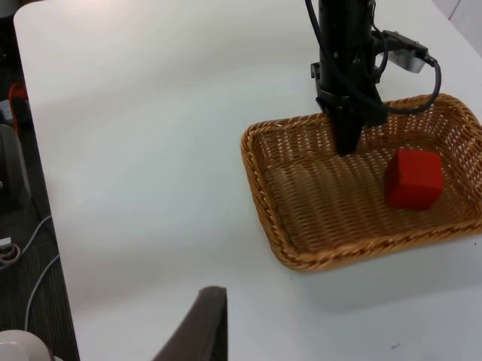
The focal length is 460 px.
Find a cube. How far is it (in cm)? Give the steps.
Position in the image: (413, 178)
Opposite edges: (411, 209), (417, 149)
Apparent span = √((417 − 411)² + (209 − 149)²) = 60 px
Physical span ≈ 7.1 cm
Depth = focal length × physical span / apparent span = 460 × 7.1 / 60 = 54.4 cm
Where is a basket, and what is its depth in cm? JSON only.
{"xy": [260, 188], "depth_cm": 51.2}
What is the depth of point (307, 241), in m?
0.538
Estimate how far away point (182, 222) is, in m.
0.545
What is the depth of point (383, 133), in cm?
61.1
